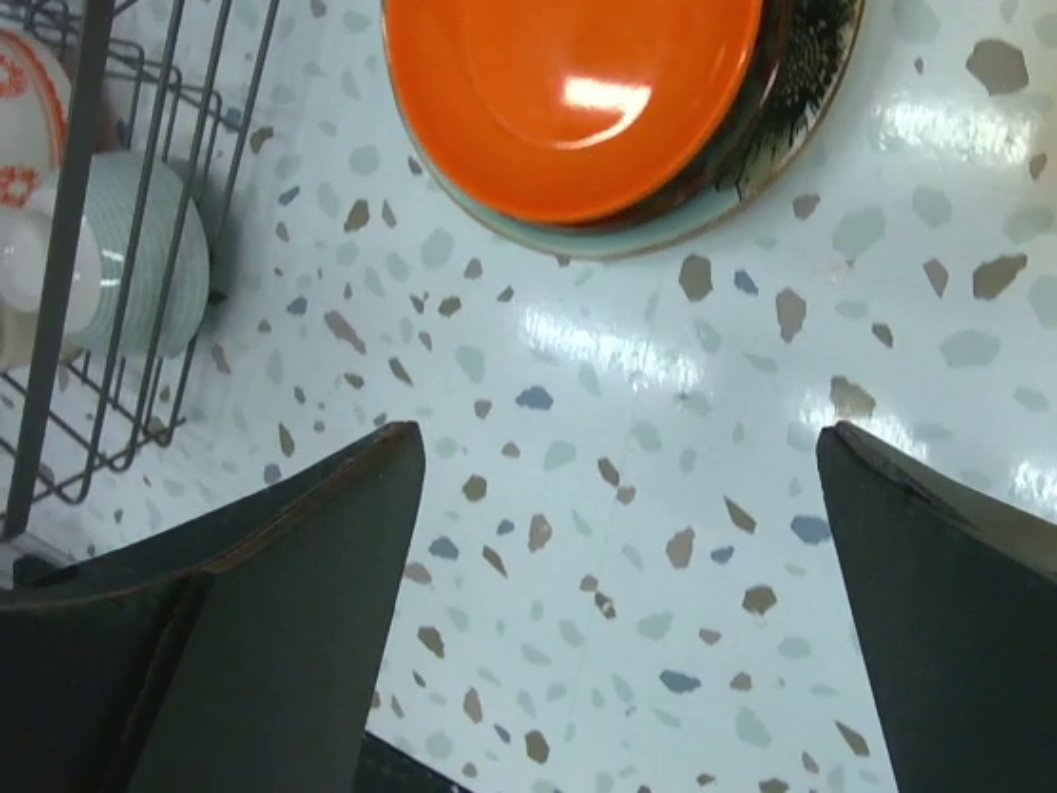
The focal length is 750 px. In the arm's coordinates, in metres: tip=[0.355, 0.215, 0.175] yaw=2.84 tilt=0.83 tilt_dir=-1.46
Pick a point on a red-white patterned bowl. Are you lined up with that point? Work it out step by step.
Red-white patterned bowl: at (35, 90)
Spot straight below the gripper: (786, 343)
Gap right in the picture ≈ -0.382 m
Gap up in the picture ≈ 0.119 m
Picture right, in the arm's axes = (cos(yaw), sin(yaw)) = (cos(2.84), sin(2.84)) = (-0.955, 0.297)
Picture up, in the arm's axes = (-sin(yaw), cos(yaw)) = (-0.297, -0.955)
Move = gap right × picture right + gap up × picture up = -0.382 × (-0.955, 0.297) + 0.119 × (-0.297, -0.955) = (0.329, -0.227) m
Target = tip + move = (0.355, 0.215) + (0.329, -0.227) = (0.684, -0.012) m
Length of the move = √(0.329² + (-0.227)²) = 0.400 m
Lined up (within 0.02 m)? 0.400 ≥ 0.02, so no
